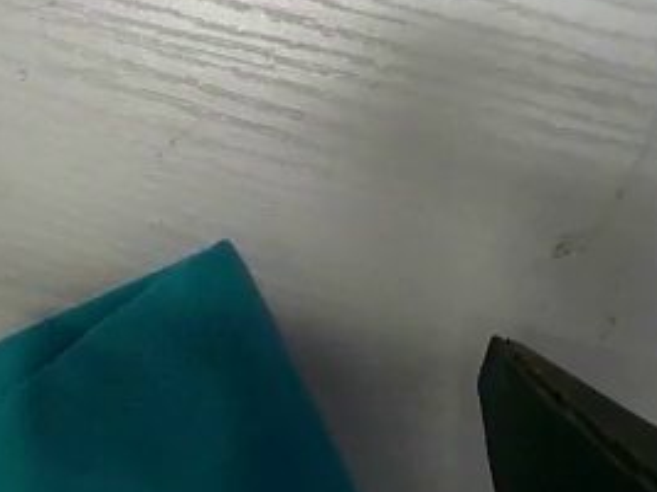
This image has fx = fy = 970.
does the camera sit more than 41 centimeters from point (67,402)
No.
does the camera sit more than 30 centimeters from point (198,114)
No.
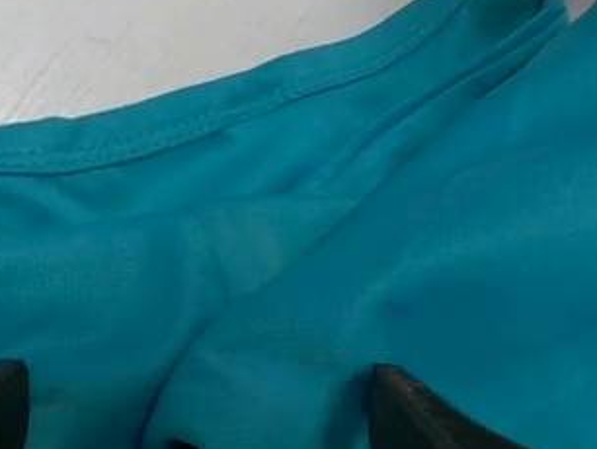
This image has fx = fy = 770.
does the camera sit more than 10 centimeters from point (592,96)
Yes.
does the camera sit more than 39 centimeters from point (517,10)
No.
